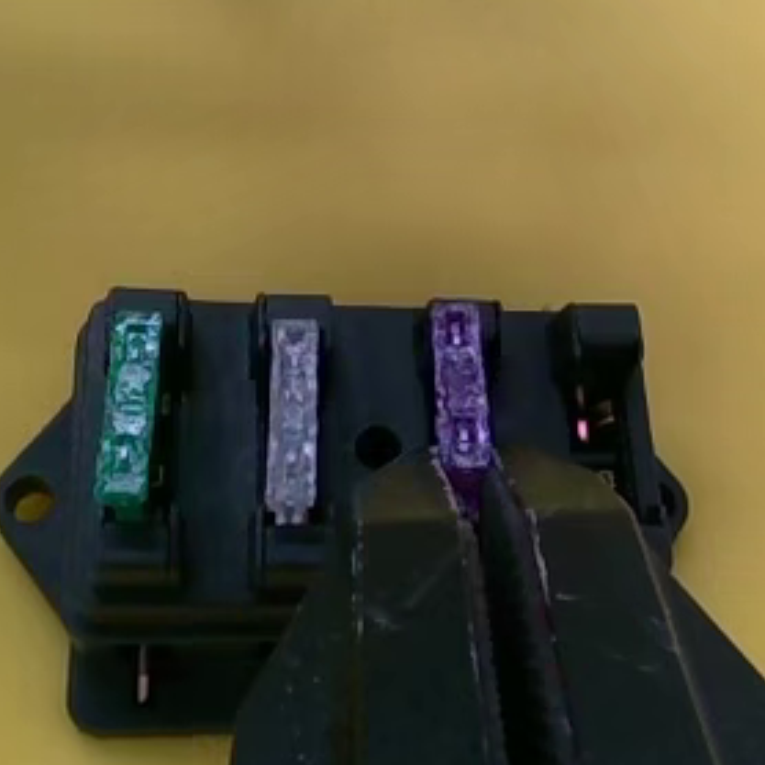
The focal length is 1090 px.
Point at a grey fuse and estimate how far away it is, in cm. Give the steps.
Pixel: (293, 416)
Edges: (289, 524), (297, 318)
Span in pixels = √((297 - 289)² + (524 - 318)²) = 206 px
Real span ≈ 2.3 cm
Distance from the camera = focal length × real span / span in pixels = 1090 × 2.3 / 206 = 12.2 cm
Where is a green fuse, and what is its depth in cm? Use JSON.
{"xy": [125, 416], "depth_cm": 11.2}
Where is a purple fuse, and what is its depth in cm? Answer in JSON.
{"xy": [460, 370], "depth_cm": 11.9}
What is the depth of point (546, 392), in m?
0.13
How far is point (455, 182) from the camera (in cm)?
14.6
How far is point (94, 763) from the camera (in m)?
0.11
